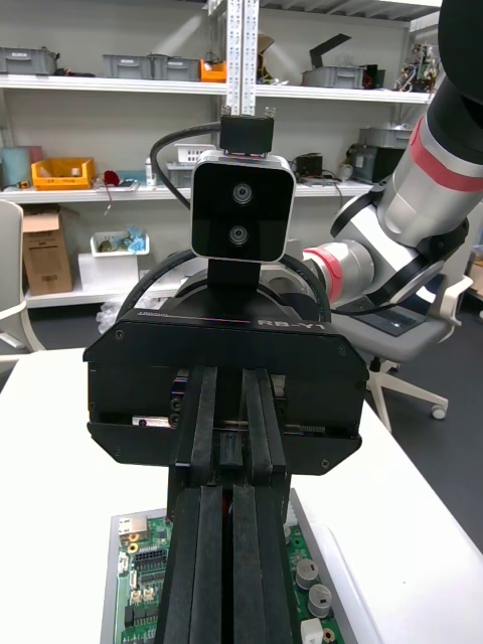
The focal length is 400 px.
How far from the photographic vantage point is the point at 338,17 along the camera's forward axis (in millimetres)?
2607

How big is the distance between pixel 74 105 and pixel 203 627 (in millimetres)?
3038

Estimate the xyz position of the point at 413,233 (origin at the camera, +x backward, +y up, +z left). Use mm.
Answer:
(-393, 87, -175)

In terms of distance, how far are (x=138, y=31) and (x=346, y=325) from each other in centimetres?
223.3

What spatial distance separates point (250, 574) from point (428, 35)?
337.5cm

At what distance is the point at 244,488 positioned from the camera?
10.2 cm

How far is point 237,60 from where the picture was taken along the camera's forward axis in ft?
7.341

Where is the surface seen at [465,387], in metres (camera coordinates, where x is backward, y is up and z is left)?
(-2.090, -0.360, -1.212)

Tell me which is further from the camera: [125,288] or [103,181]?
[125,288]

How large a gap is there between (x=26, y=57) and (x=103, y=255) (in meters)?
1.100

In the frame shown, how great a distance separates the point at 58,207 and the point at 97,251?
363 mm

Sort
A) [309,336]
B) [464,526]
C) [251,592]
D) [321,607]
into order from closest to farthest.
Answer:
[251,592] → [309,336] → [321,607] → [464,526]

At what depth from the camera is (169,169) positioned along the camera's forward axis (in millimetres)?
2493

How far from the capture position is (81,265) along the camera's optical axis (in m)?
2.656

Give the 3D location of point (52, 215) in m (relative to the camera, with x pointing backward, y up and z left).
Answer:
(-2.404, 0.642, 1.134)

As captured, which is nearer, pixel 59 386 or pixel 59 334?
pixel 59 386

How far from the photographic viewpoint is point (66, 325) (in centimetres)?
267.9

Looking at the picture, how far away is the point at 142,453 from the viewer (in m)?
0.164

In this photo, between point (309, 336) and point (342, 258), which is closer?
point (309, 336)

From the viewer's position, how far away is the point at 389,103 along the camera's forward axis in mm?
2995

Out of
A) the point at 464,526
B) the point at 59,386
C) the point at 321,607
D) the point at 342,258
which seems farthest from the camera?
the point at 464,526

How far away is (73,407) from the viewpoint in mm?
769

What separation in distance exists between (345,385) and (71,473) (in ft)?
1.952
